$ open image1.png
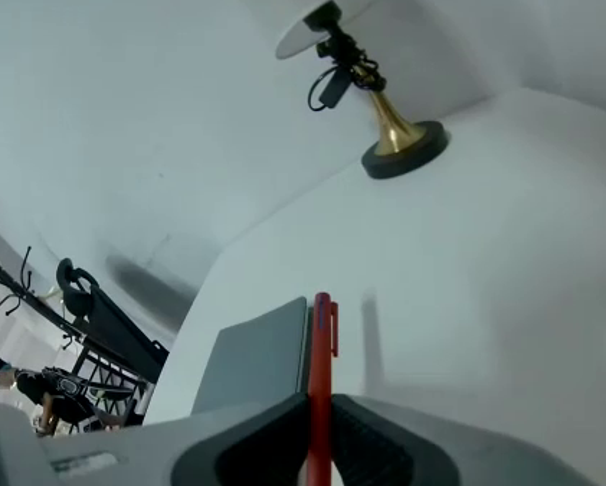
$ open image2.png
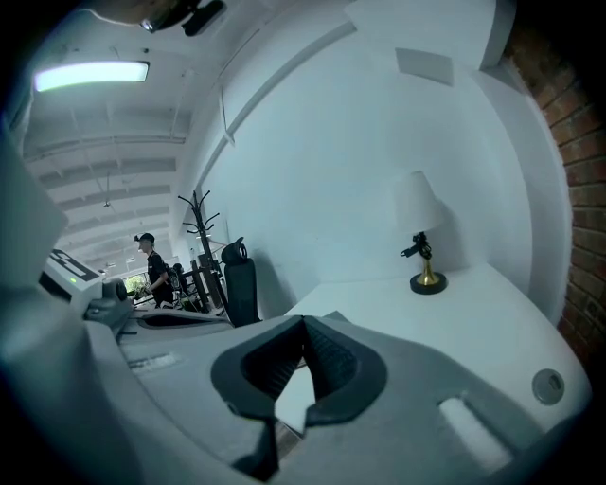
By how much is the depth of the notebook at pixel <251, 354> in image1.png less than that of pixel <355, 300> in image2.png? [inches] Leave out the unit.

12.5

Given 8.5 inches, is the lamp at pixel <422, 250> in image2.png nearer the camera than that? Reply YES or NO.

NO

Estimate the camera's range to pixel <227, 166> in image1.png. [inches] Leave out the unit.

18.9

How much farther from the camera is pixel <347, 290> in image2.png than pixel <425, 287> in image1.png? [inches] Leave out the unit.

18.8

